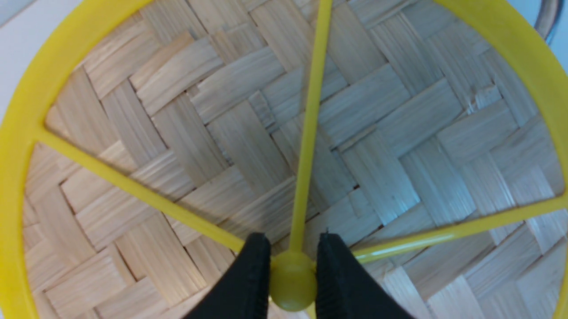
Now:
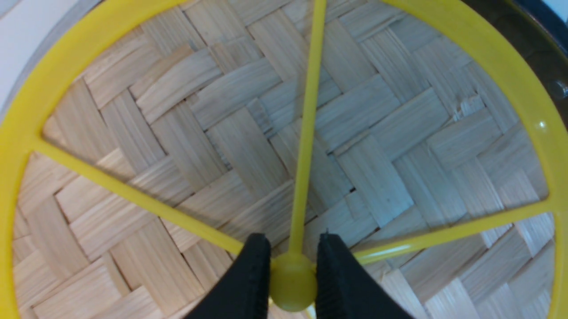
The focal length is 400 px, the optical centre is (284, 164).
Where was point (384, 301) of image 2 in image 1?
on the gripper
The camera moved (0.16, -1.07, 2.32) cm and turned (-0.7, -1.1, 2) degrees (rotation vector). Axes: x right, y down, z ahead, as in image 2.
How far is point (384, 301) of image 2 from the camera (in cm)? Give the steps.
In image 1: it moves with the camera, so can't triangulate
Depth ≈ 8.1 cm
